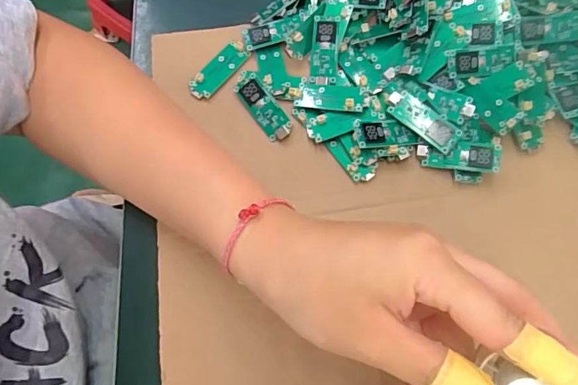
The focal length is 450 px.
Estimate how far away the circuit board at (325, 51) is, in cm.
32.1
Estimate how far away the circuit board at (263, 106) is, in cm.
31.2
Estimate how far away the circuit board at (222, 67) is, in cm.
32.4
